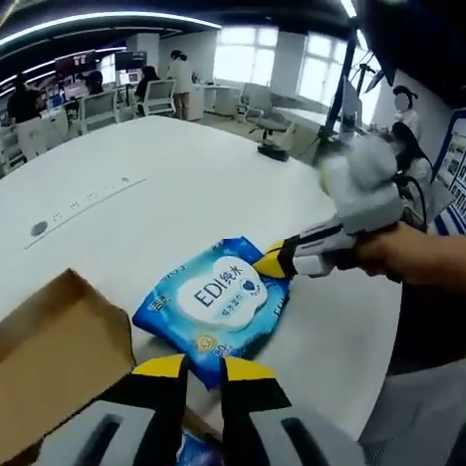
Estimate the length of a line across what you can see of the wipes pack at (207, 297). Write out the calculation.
Physical size ≈ 11.0 cm
Edge pixels: (177, 267), (253, 344)
Size in pixels = √((253 − 177)² + (344 − 267)²) = 108 px
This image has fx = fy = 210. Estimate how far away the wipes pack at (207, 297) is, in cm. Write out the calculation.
Distance from the camera = focal length × physical size ÷ size in pixels = 210 × 11.0 ÷ 108 = 21.4 cm
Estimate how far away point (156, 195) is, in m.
0.38
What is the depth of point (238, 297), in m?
0.21
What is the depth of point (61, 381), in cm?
15.8
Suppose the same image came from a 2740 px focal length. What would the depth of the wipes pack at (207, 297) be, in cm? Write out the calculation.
Distance from the camera = focal length × physical size ÷ size in pixels = 2740 × 11.0 ÷ 108 = 279.1 cm
